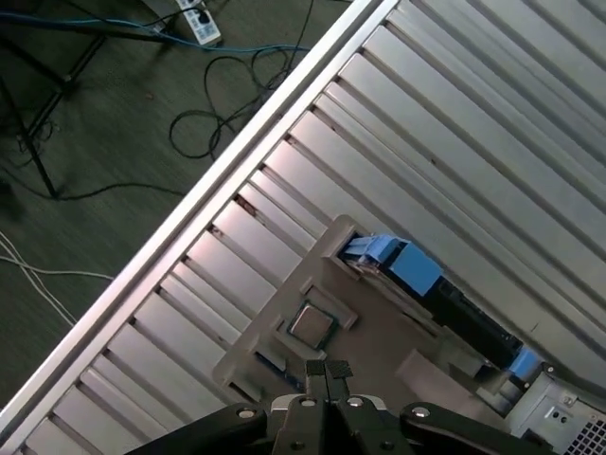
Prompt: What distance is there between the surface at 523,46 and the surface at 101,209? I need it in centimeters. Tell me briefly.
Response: Approximately 120 cm.

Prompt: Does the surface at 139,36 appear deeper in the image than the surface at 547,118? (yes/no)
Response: Yes.

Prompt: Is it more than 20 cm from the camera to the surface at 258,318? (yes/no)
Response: Yes.

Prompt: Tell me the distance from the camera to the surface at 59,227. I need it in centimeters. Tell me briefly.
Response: Approximately 120 cm.

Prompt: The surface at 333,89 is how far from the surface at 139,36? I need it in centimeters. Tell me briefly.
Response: Around 105 cm, point to point.

